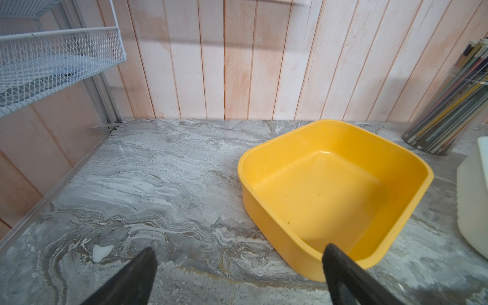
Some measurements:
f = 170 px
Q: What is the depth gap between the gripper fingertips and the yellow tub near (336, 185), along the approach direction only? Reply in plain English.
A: Only counting the approach direction, the yellow tub near (336, 185) is forward of the fingertip plane by 16.4 centimetres.
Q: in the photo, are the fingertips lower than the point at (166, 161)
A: Yes.
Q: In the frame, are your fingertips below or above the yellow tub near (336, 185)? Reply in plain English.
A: In the frame, the fingertips are below the yellow tub near (336, 185).
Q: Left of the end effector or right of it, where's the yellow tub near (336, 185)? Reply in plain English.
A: The lateral correction needed for the yellow tub near (336, 185) is to the right.
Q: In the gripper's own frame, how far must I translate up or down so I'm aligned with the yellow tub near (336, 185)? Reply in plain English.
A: The TCP, moving up or down in the gripper frame to center on the yellow tub near (336, 185), needs to go 7.4 centimetres down.
